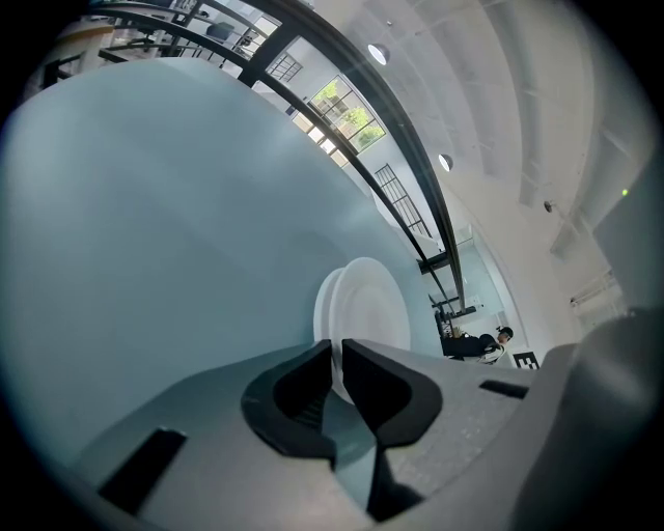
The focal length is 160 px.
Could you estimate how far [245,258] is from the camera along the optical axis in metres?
0.106

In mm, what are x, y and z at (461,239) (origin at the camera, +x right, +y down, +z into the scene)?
(4550, -879, 4679)

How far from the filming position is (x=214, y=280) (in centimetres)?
8.5

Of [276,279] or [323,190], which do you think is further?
[323,190]

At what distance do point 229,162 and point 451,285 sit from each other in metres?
6.287

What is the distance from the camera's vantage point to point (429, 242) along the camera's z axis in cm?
307.5

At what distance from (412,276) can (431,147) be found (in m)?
6.876

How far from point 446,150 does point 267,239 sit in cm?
689.8

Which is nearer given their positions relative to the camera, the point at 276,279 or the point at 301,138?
the point at 276,279

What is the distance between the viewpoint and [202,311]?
0.239ft

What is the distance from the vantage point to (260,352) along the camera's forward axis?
8.9 centimetres

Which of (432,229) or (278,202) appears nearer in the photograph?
(278,202)

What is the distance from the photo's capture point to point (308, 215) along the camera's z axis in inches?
7.64

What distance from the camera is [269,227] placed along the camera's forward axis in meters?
0.135

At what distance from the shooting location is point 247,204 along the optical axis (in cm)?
12.3

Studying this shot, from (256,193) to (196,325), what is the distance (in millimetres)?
123

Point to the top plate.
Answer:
(376,303)

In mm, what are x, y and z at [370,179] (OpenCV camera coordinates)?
(154, -349, 599)
